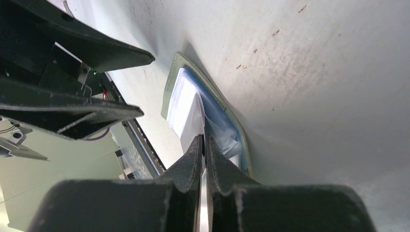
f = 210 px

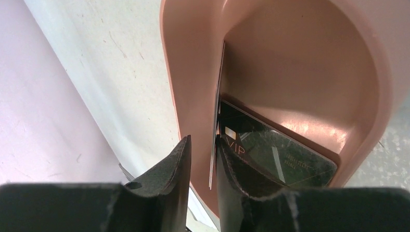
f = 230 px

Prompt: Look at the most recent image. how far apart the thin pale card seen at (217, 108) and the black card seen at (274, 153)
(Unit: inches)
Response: 1.9 in

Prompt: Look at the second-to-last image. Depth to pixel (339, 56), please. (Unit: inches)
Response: 3.0 in

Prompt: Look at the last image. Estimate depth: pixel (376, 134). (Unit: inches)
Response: 2.4 in

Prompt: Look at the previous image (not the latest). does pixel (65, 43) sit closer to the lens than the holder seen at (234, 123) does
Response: no

